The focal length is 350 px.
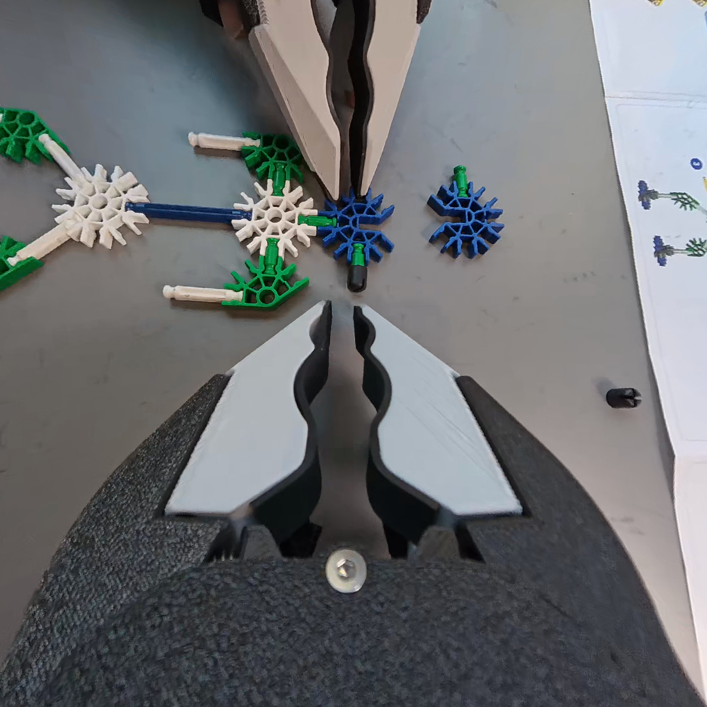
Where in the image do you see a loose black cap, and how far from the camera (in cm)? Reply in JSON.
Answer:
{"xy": [623, 398], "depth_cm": 15.5}

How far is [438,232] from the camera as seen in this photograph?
162 mm

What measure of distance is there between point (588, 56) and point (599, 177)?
0.076 meters

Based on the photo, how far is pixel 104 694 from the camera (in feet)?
0.135

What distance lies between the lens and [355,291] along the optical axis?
157 mm

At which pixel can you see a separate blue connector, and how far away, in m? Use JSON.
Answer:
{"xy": [466, 218], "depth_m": 0.164}

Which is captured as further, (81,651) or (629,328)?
(629,328)

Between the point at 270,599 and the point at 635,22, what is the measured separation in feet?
1.061

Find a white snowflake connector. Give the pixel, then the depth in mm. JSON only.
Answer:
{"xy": [274, 217], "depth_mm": 159}

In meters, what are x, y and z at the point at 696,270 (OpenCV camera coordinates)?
(0.171, -0.042, 0.179)

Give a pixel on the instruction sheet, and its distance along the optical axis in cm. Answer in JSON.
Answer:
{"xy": [698, 334], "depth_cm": 17.3}

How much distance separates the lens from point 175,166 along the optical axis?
0.161 meters

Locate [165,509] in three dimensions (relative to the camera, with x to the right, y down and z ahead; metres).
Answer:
(-0.034, 0.028, 0.064)

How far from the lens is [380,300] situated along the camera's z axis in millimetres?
160

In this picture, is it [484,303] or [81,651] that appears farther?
[484,303]

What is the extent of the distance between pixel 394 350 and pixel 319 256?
0.075 m

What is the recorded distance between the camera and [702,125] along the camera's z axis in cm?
19.4

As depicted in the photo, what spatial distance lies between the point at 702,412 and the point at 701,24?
228mm

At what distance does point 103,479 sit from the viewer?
0.137 metres

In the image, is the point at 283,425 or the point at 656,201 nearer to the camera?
the point at 283,425

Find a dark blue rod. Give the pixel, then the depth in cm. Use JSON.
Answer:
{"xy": [183, 212], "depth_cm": 15.2}

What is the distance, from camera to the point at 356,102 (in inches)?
5.65
